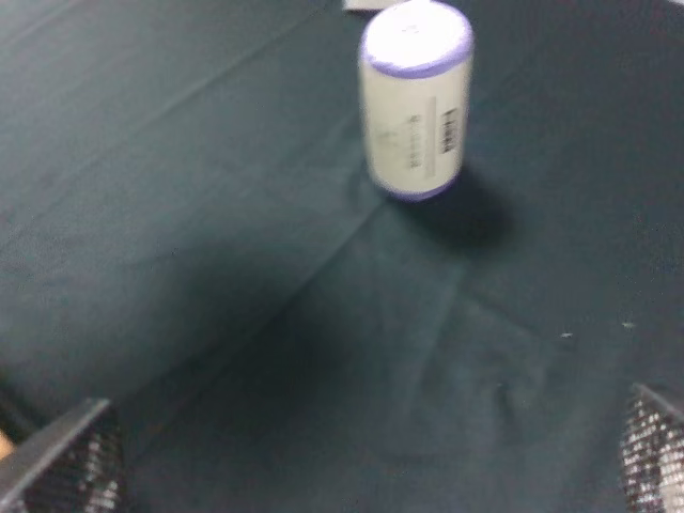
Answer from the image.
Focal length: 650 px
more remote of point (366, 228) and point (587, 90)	Point (587, 90).
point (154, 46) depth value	24 inches.
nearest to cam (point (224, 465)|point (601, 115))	Point (224, 465).
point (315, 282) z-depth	17 inches.
